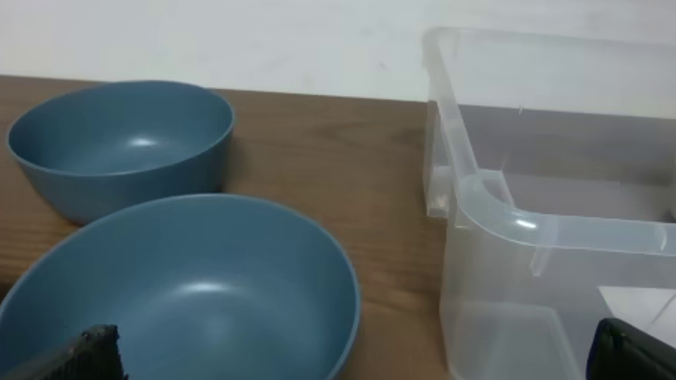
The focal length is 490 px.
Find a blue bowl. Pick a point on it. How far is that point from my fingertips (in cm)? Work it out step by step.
Where the fingertips would meet: at (341, 347), depth ≈ 9.5 cm
Blue bowl: at (119, 145), depth ≈ 46.0 cm
Forward = object depth - fingertip depth = 46.0 - 9.5 = 36.5 cm
Right of the fingertips ≈ -21.3 cm
Down from the fingertips ≈ -6.1 cm
Distance = sqrt(forward^2 + right^2 + down^2) = sqrt(36.5^2 + (-21.3)^2 + (-6.1)^2) = 42.7 cm
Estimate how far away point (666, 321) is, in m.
0.215
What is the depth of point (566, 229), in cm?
18.6
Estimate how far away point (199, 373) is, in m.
0.273
